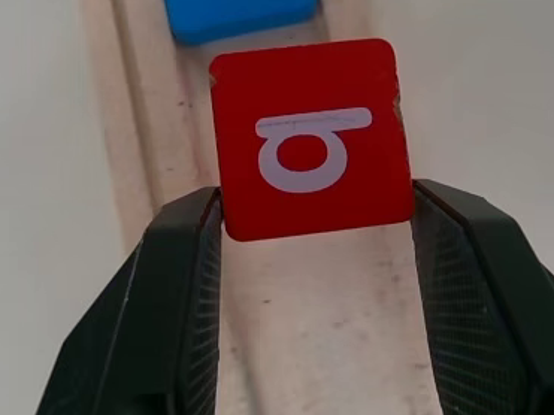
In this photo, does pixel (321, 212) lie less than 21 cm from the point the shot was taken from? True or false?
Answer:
True.
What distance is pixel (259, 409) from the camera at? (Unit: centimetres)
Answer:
13.3 cm.
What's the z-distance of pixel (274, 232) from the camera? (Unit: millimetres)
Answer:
99 mm.
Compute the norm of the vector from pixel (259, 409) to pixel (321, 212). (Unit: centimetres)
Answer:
5.7 cm.
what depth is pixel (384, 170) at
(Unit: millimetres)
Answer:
98 mm.
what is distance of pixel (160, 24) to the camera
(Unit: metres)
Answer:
0.131 m.
